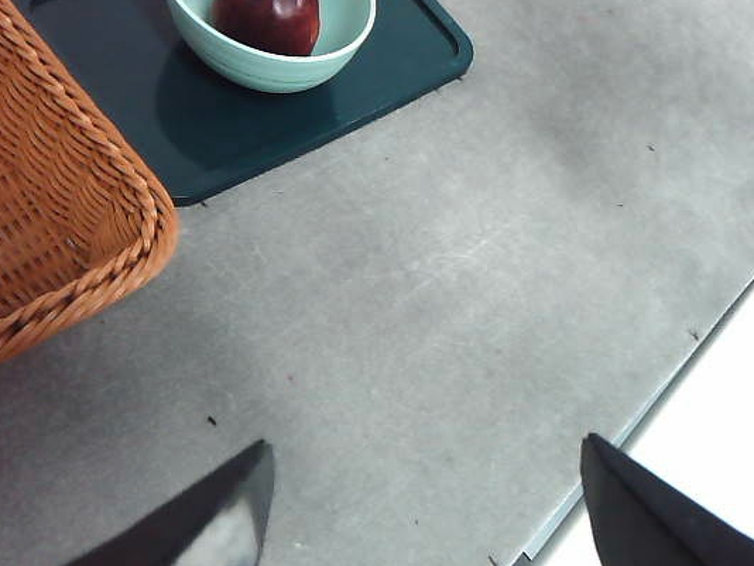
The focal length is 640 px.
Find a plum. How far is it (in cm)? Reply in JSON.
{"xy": [266, 6], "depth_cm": 35.4}
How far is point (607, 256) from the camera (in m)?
0.448
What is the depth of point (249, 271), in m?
0.348
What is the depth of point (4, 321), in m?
0.239
